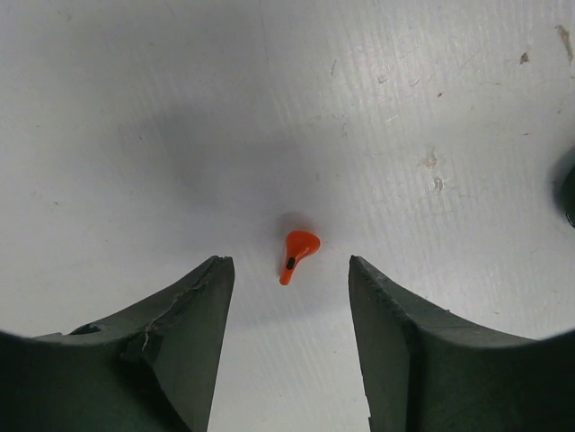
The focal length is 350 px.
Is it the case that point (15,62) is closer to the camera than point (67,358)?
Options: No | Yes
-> No
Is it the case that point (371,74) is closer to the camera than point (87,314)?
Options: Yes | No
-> Yes
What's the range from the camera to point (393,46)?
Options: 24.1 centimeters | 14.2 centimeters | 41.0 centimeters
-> 14.2 centimeters
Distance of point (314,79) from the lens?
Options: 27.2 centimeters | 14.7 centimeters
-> 14.7 centimeters
